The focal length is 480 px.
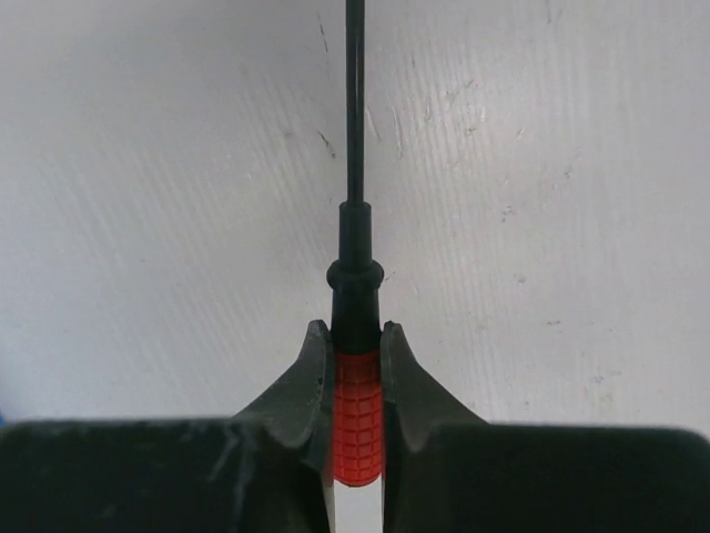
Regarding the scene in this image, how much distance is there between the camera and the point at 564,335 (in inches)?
9.35

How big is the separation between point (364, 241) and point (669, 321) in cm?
19.0

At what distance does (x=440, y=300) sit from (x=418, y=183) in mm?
58

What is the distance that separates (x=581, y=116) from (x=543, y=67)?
0.03 metres

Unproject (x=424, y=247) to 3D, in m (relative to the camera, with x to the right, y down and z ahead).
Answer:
(0.031, -0.009, 0.215)

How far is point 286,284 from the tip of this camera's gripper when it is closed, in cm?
8.2

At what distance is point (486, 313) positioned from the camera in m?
0.23

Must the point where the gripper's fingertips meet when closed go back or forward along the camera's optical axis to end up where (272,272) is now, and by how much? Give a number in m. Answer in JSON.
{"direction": "forward", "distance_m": 0.071}

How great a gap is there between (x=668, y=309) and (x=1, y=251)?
0.31 metres

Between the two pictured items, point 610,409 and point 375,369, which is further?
point 610,409

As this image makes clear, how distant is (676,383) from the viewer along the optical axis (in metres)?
0.25

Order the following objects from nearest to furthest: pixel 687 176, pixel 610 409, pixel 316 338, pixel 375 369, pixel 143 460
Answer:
pixel 143 460, pixel 375 369, pixel 316 338, pixel 687 176, pixel 610 409

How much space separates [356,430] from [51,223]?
0.556 feet

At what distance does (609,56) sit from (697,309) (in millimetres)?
135

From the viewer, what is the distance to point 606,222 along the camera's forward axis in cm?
21.2

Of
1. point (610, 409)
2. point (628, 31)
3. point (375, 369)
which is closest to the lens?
point (375, 369)

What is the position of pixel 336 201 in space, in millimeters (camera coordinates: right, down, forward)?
(-8, -28, 206)

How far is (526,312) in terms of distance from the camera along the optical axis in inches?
9.11

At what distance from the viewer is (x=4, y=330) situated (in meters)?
0.23

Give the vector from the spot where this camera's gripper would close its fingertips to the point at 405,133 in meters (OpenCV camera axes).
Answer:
(0.019, -0.073, 0.045)

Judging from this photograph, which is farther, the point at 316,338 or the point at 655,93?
the point at 655,93

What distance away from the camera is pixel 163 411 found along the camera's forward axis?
25.3 centimetres

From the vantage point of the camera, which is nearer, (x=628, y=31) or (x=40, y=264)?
(x=628, y=31)

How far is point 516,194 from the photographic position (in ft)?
0.68

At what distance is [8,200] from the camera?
0.670ft

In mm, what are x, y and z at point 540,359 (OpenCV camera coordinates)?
(96, 48, 243)

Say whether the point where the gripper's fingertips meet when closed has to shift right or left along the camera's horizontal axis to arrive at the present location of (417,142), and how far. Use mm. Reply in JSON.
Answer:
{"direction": "right", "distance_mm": 24}
